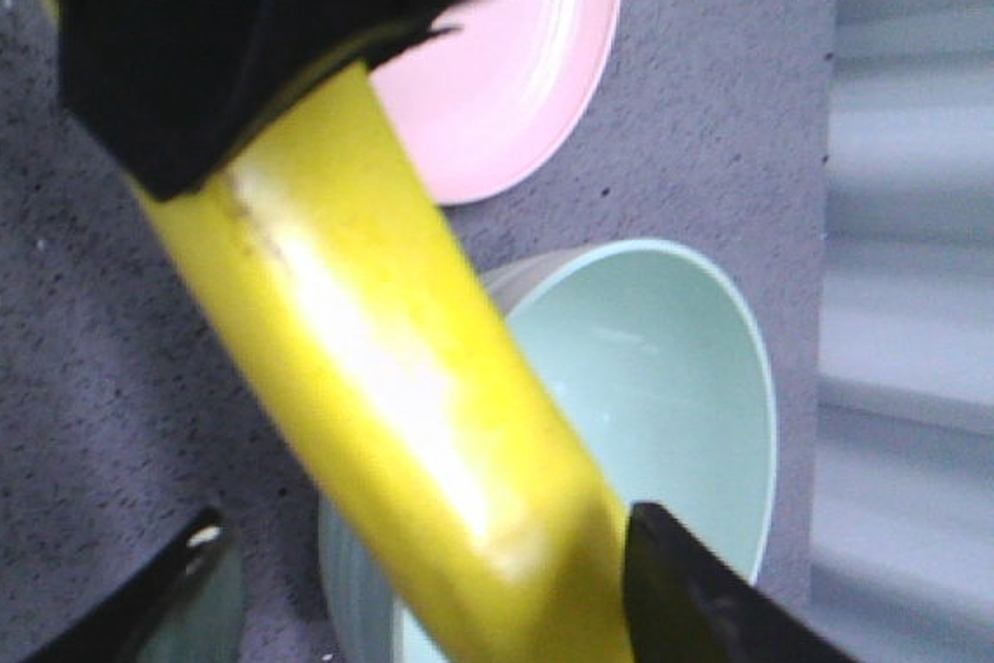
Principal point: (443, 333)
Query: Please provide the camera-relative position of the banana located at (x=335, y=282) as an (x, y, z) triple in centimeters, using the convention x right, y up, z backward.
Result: (-1.6, 0.7, -12.2)
